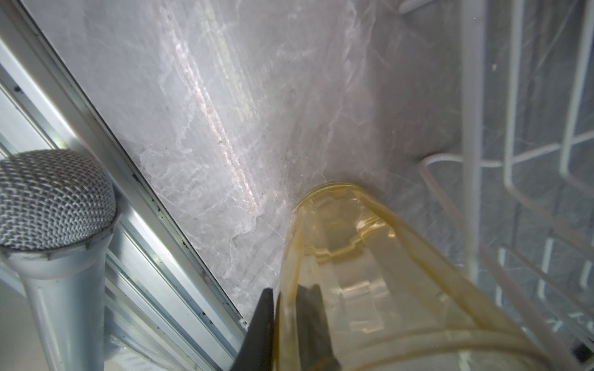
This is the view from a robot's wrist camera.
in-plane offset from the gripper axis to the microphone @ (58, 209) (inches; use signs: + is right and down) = -4, -1
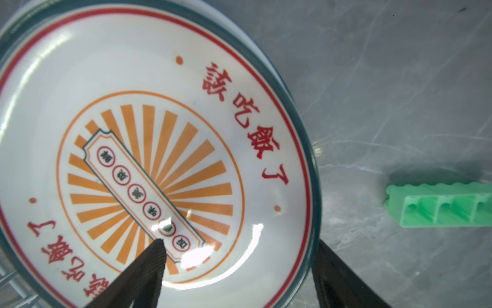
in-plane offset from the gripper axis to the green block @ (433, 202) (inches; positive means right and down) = +5, +0
